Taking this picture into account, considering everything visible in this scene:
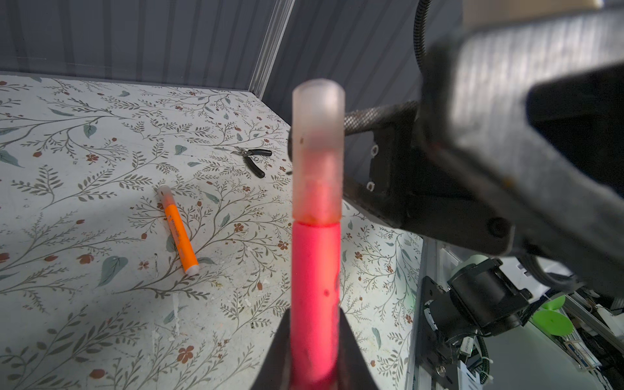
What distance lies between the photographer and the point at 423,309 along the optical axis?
0.407 m

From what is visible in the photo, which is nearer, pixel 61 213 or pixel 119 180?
pixel 61 213

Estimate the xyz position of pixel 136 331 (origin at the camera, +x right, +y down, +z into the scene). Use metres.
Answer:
(-0.165, 0.120, 0.205)

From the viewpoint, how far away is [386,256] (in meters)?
0.481

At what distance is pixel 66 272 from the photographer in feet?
0.685

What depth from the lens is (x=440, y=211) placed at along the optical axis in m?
0.108

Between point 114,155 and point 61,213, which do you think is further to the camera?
point 114,155

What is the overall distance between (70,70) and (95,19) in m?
0.099

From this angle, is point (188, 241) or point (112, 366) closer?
point (112, 366)

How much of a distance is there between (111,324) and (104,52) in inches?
19.43

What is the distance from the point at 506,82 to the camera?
1.43 inches

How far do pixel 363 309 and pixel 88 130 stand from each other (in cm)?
49.5

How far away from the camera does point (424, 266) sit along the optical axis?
52.9 cm

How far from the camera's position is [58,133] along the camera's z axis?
30.2cm

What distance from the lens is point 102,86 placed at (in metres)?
0.408

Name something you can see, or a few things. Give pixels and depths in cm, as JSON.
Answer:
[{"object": "bench", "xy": [101, 168], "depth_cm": 29.8}, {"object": "red pen", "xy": [314, 277], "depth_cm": 5.9}]

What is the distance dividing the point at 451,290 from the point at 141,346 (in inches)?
17.29

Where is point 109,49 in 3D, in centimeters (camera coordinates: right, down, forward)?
(-40.4, -27.0, 43.3)
